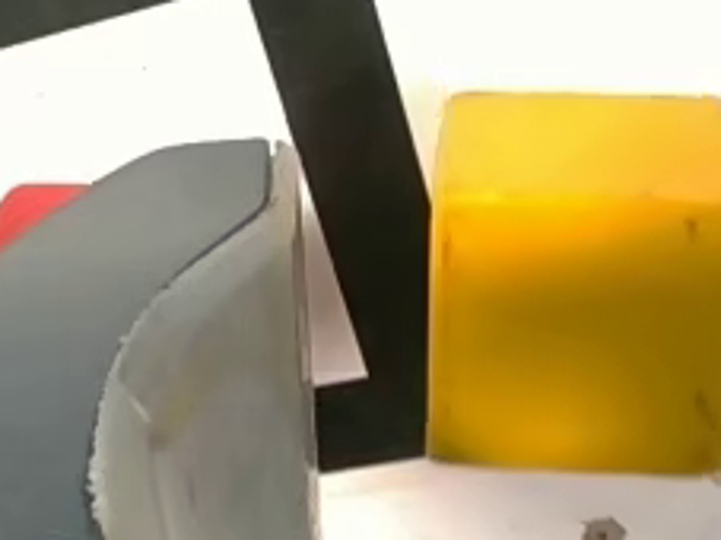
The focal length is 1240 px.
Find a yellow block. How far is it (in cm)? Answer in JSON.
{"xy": [595, 239], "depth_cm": 15.1}
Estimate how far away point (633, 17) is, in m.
0.178
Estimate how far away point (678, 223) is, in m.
0.148
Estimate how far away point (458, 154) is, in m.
0.163
